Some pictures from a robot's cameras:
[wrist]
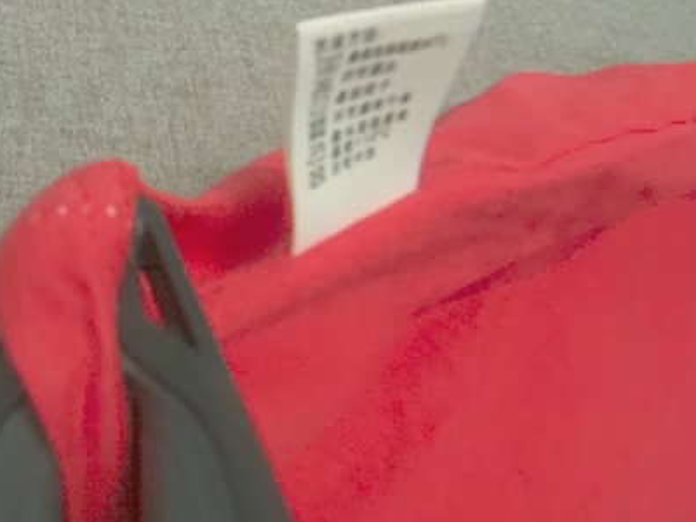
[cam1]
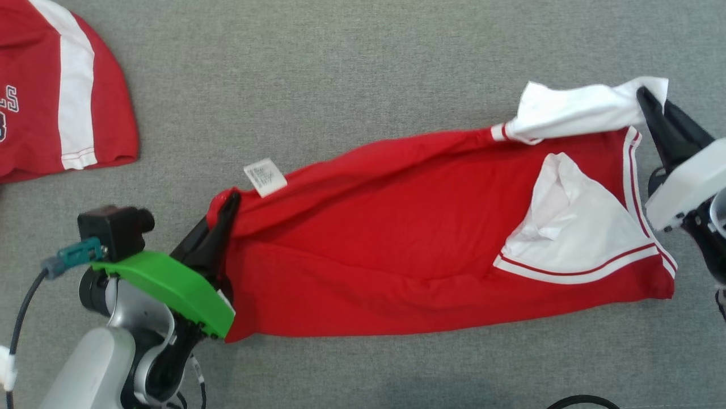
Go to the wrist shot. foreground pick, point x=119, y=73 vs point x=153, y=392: point x=153, y=392
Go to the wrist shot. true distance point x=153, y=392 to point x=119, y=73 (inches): 5.1
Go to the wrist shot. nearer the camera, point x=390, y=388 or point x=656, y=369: point x=390, y=388
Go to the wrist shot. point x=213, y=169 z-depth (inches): 7.7
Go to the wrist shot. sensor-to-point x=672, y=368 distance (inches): 10.8
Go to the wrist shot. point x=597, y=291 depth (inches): 10.4
